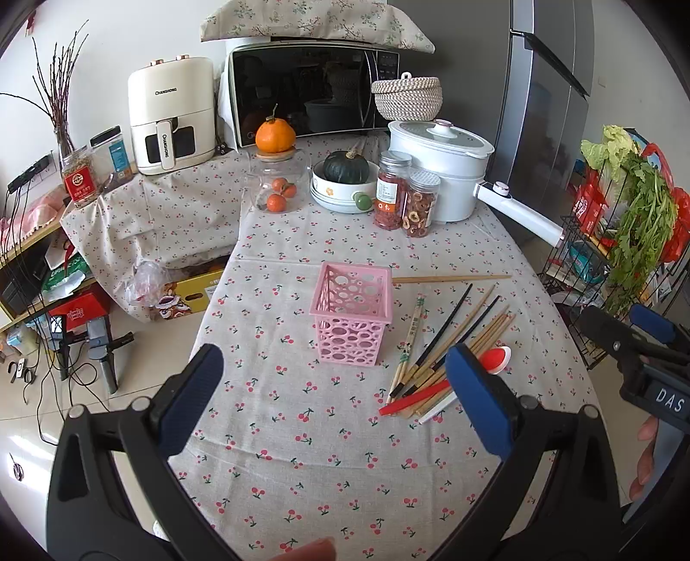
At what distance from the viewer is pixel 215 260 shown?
0.721m

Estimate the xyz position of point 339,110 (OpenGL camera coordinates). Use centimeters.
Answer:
(1.6, 42.1, -60.2)

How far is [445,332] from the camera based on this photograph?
13.27 inches

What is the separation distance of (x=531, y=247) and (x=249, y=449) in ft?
4.090

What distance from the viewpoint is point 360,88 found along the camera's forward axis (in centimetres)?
57.6

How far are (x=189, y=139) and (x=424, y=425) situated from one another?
0.717 m

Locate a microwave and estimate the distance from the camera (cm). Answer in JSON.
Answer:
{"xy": [311, 94], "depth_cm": 54.1}

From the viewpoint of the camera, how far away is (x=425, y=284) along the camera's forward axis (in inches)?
16.08

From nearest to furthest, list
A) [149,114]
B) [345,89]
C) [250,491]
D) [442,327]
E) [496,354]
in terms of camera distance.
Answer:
1. [250,491]
2. [496,354]
3. [442,327]
4. [149,114]
5. [345,89]

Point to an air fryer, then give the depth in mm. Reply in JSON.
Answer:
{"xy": [173, 116], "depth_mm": 453}

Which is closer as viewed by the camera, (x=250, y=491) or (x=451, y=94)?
(x=250, y=491)

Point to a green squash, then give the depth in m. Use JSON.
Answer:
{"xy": [345, 181], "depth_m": 0.514}

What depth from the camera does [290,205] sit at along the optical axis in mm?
569

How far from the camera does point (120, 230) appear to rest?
0.511m

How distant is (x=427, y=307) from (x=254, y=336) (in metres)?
0.250

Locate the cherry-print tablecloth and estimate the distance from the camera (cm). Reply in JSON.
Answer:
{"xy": [302, 432], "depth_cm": 24.3}

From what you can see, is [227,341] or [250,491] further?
[227,341]

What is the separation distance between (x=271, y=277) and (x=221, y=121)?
47.4 centimetres

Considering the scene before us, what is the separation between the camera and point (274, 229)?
0.502 meters

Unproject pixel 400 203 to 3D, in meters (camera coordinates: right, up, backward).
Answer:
(0.125, 0.126, -0.472)

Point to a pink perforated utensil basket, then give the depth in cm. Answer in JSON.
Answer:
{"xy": [352, 316], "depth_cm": 24.0}

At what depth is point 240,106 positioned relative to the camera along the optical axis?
48.1cm
